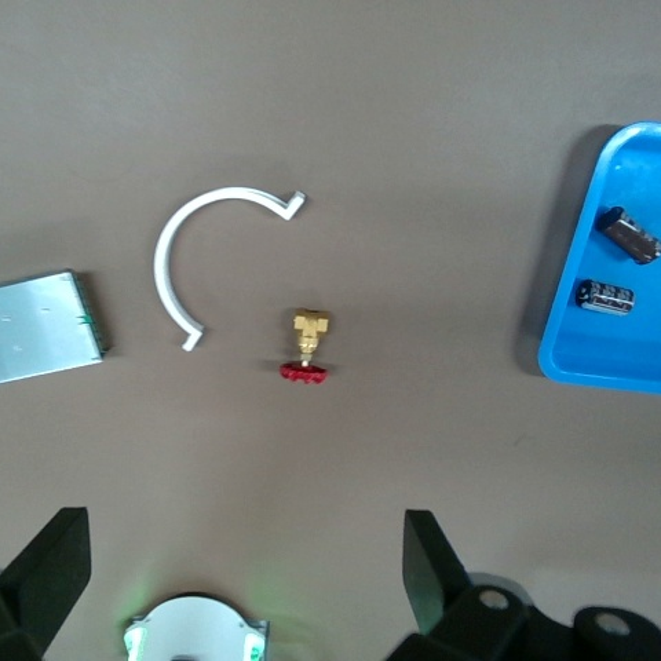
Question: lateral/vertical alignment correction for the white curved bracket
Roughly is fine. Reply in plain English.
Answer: Correction is 2 cm right and 15 cm up.

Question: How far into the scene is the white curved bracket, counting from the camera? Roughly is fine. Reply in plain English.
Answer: The depth is 51 cm.

